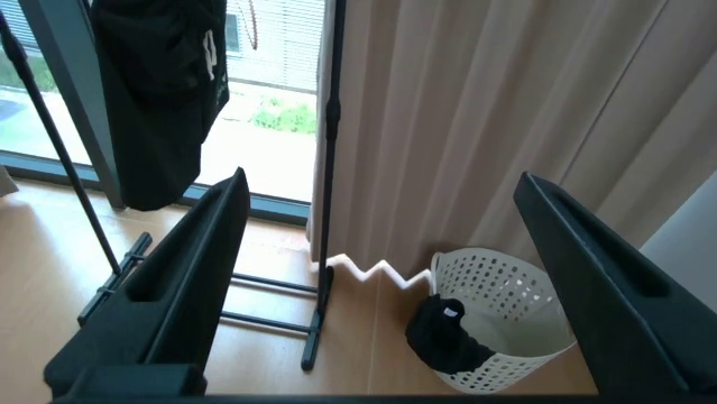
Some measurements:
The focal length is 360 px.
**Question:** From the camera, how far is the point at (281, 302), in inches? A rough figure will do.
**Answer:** 51 in.

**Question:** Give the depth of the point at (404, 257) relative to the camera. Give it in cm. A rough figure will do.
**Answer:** 135 cm.

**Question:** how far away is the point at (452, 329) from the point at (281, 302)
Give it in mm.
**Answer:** 624 mm.

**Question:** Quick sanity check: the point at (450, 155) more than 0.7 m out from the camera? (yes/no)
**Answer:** Yes.

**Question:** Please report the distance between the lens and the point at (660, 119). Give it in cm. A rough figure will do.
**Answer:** 89 cm.

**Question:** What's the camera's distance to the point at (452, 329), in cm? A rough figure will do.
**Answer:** 94 cm.

